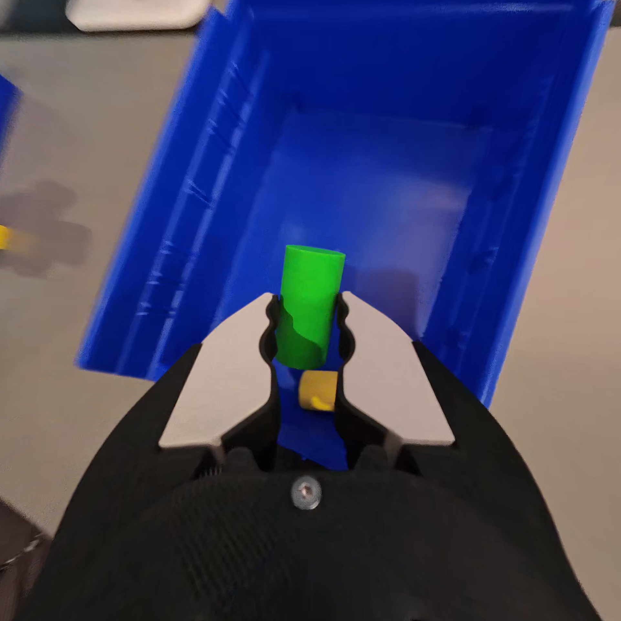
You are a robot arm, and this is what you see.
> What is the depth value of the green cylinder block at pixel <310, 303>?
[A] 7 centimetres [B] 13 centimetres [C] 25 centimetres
B
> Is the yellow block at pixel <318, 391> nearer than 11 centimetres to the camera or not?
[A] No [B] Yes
A
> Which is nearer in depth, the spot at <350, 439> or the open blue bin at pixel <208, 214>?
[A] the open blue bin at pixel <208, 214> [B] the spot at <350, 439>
B
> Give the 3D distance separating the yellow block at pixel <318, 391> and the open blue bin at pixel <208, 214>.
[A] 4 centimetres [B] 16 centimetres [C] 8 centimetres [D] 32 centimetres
B
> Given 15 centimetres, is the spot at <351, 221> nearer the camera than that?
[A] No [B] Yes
A
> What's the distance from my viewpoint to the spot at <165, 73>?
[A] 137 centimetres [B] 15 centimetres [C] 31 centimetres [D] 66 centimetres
C
